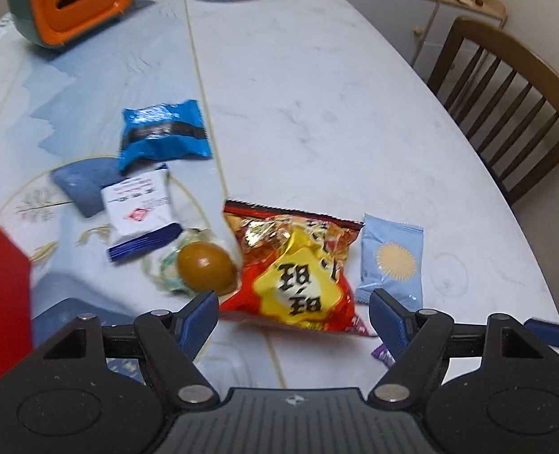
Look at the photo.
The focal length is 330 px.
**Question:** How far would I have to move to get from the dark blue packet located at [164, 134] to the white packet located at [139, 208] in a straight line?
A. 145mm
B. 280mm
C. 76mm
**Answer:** C

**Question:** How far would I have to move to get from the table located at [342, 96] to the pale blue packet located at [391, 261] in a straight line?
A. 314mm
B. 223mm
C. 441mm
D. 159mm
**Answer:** B

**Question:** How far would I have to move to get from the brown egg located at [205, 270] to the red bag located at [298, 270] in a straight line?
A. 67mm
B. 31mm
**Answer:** A

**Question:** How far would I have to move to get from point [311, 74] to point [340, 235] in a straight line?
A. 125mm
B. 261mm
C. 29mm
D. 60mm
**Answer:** B

